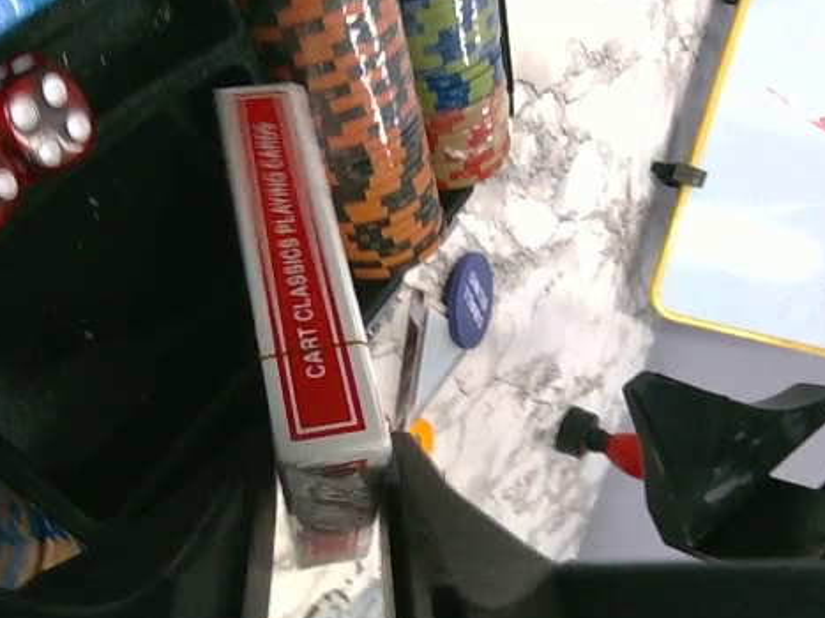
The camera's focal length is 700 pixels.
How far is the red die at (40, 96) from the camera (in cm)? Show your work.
Actual size ≈ 1.6 cm
Endpoints: (8, 141), (60, 70)
Size in pixels = sqrt((60 - 8)^2 + (141 - 70)^2) = 88 px
Depth = focal length * actual size / size in pixels = 700 * 1.6 / 88 = 12.7 cm
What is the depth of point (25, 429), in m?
0.163
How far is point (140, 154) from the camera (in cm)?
16.4
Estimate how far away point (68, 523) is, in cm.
15.8
